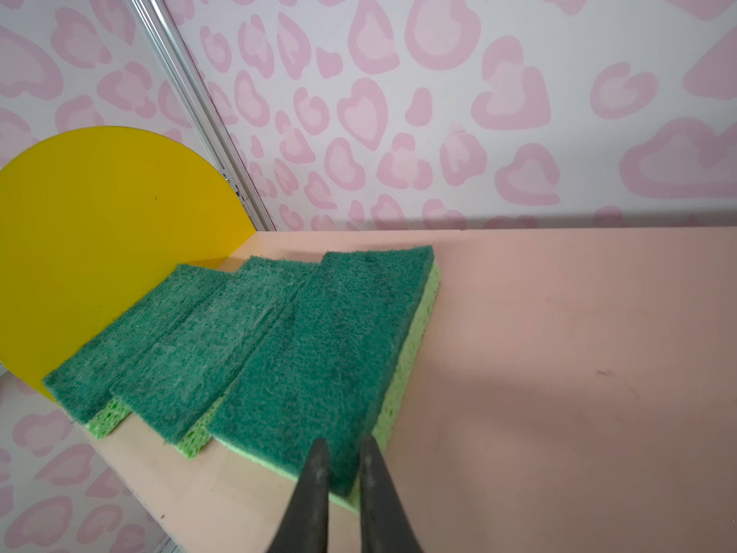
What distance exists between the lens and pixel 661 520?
0.284 feet

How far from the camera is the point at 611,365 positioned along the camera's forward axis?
11.9 cm

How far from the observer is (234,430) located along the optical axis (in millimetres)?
116

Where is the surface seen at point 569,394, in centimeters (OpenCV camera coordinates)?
(7.0, 3.9, 11.6)

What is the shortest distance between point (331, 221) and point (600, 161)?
359 mm

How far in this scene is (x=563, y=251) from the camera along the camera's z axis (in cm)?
16.8

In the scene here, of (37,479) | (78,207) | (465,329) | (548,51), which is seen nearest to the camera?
(465,329)

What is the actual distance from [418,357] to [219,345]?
0.103 m

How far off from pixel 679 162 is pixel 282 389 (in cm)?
34.3

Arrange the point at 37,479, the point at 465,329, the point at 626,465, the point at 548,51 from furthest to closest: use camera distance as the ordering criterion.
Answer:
1. the point at 37,479
2. the point at 548,51
3. the point at 465,329
4. the point at 626,465

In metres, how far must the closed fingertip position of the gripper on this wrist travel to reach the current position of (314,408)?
0.024

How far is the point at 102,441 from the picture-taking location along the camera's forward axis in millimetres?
160

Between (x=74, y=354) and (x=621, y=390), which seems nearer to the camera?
(x=621, y=390)

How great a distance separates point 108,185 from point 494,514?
279 mm

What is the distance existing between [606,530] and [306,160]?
481mm

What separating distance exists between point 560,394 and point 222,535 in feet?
0.434

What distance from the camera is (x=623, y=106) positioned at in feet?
0.877

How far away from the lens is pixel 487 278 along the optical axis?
0.169m

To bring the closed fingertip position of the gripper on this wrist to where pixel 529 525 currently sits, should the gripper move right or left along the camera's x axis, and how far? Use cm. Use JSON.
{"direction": "right", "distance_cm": 5.4}

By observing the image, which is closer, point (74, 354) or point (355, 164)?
point (74, 354)

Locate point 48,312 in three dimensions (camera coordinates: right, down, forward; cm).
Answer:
(-20.6, 2.1, 18.2)

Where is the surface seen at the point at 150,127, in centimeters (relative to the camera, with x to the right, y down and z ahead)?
(-34.6, -22.0, 46.2)

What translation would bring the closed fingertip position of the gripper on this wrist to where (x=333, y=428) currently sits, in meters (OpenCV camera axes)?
(-0.003, -0.002, 0.013)

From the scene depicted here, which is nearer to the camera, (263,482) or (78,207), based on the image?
(263,482)

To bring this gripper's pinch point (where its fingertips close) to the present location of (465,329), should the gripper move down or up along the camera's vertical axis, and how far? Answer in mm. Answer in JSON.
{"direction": "up", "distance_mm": 28}

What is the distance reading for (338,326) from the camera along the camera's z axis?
5.56 inches

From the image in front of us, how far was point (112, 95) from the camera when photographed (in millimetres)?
420
